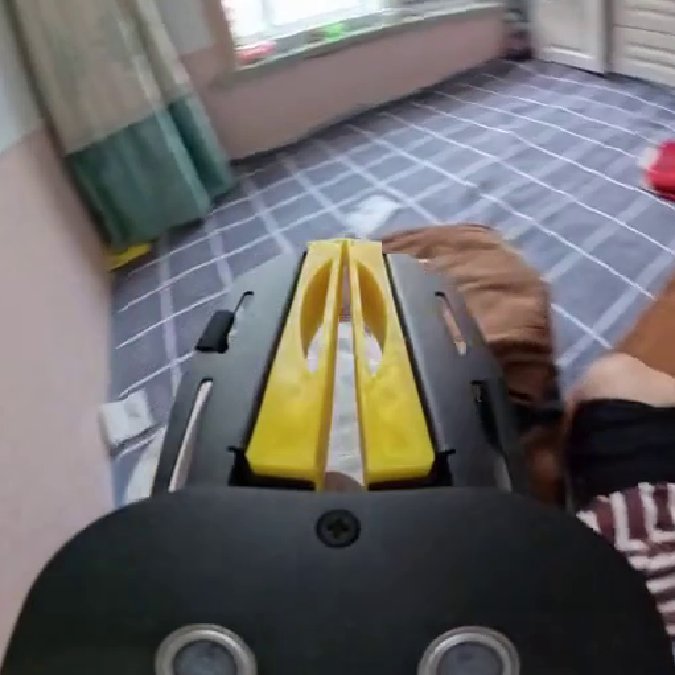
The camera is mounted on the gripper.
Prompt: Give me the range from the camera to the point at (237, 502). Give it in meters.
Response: ~0.06 meters

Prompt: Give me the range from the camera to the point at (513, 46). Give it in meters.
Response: ~2.24 meters

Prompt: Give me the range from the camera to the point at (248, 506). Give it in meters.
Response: ~0.06 meters

